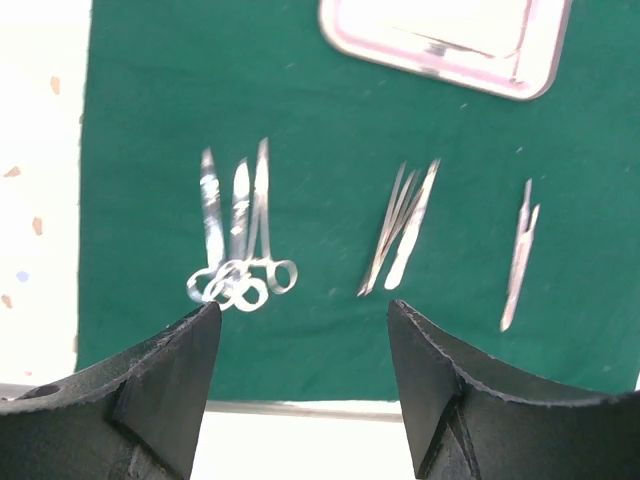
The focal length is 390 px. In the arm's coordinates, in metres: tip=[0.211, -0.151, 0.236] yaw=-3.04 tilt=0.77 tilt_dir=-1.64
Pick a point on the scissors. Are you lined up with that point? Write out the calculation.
Scissors: pixel (236, 269)
Where the gripper would land if it went straight down: (273, 248)
Error right in the picture ≈ -0.035 m
Error up in the picture ≈ -0.020 m
Picture right, in the arm's axes = (cos(yaw), sin(yaw)) = (cos(-3.04), sin(-3.04)) = (-0.995, -0.101)
Picture up, in the arm's axes = (-sin(yaw), cos(yaw)) = (0.101, -0.995)
Move = error right × picture right + error up × picture up = -0.035 × (-0.995, -0.101) + (-0.020) × (0.101, -0.995) = (0.033, 0.023) m
New position = tip + move = (0.211, -0.151) + (0.033, 0.023) = (0.244, -0.128) m
Distance to move = √(0.033² + 0.023²) = 0.040 m
Lined up (within 0.02 m)? 0.040 ≥ 0.02, so no
